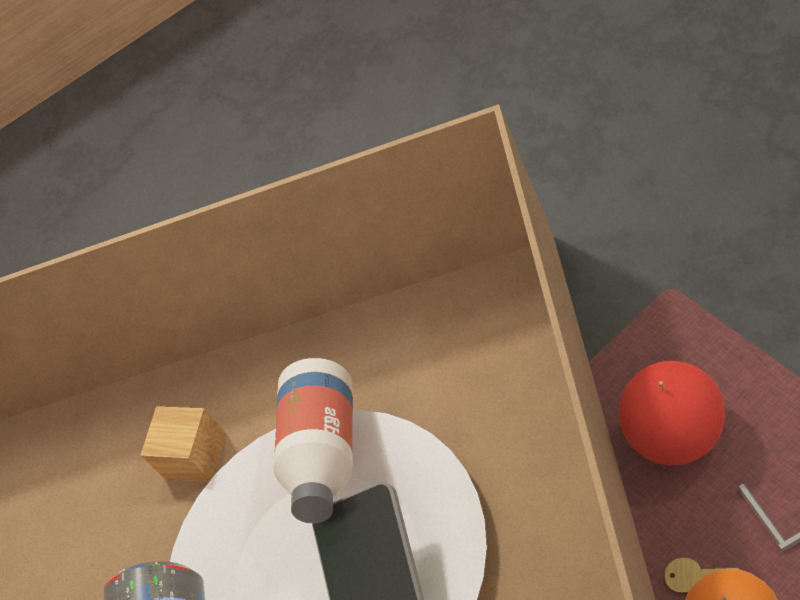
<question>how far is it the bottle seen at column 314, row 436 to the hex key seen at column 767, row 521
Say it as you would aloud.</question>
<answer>thirty-two centimetres</answer>
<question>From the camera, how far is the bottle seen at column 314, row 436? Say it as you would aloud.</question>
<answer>one hundred three centimetres</answer>
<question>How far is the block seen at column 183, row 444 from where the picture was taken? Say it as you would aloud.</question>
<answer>one hundred twelve centimetres</answer>
